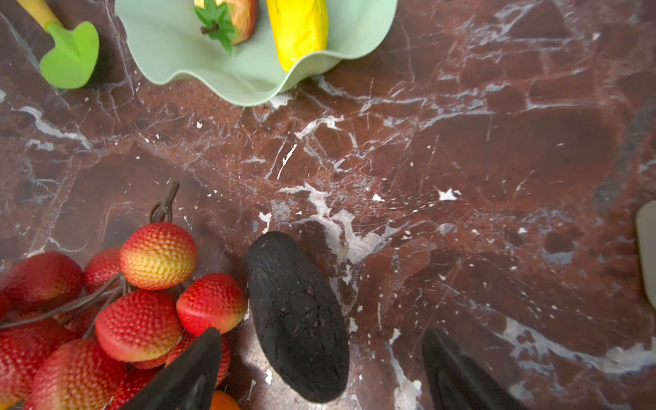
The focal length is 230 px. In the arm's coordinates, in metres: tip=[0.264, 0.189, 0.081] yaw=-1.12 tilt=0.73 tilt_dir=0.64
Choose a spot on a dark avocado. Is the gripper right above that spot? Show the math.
Dark avocado: at (295, 305)
Spot straight below the gripper: (325, 322)
Offset right in the image ≈ -0.016 m
Offset up in the image ≈ 0.008 m
Image right, in the arm's axes = (cos(yaw), sin(yaw)) = (cos(-1.12), sin(-1.12)) = (0.436, -0.900)
Image up, in the arm's axes = (-sin(yaw), cos(yaw)) = (0.900, 0.436)
Move = offset right * image right + offset up * image up = -0.016 * (0.436, -0.900) + 0.008 * (0.900, 0.436) = (0.000, 0.018) m
Target = tip + move = (0.264, 0.189) + (0.000, 0.018) = (0.264, 0.207) m
Length of the move = sqrt(0.000^2 + 0.018^2) = 0.018 m
Lined up (within 0.02 m)? 0.018 < 0.02, so yes
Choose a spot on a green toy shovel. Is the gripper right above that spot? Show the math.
Green toy shovel: at (69, 62)
Spot straight below the gripper: (325, 322)
Offset right in the image ≈ -0.282 m
Offset up in the image ≈ 0.232 m
Image right, in the arm's axes = (cos(yaw), sin(yaw)) = (cos(-1.12), sin(-1.12)) = (0.436, -0.900)
Image up, in the arm's axes = (-sin(yaw), cos(yaw)) = (0.900, 0.436)
Move = offset right * image right + offset up * image up = -0.282 * (0.436, -0.900) + 0.232 * (0.900, 0.436) = (0.086, 0.355) m
Target = tip + move = (0.264, 0.189) + (0.086, 0.355) = (0.350, 0.544) m
Length of the move = sqrt(0.086^2 + 0.355^2) = 0.365 m
Lined up (within 0.02 m)? 0.365 >= 0.02, so no
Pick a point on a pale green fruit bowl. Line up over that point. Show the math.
Pale green fruit bowl: at (174, 53)
Spot straight below the gripper: (325, 322)
Offset right in the image ≈ -0.111 m
Offset up in the image ≈ 0.174 m
Image right, in the arm's axes = (cos(yaw), sin(yaw)) = (cos(-1.12), sin(-1.12)) = (0.436, -0.900)
Image up, in the arm's axes = (-sin(yaw), cos(yaw)) = (0.900, 0.436)
Move = offset right * image right + offset up * image up = -0.111 * (0.436, -0.900) + 0.174 * (0.900, 0.436) = (0.108, 0.176) m
Target = tip + move = (0.264, 0.189) + (0.108, 0.176) = (0.372, 0.365) m
Length of the move = sqrt(0.108^2 + 0.176^2) = 0.206 m
Already lined up (within 0.02 m)? 0.206 >= 0.02, so no
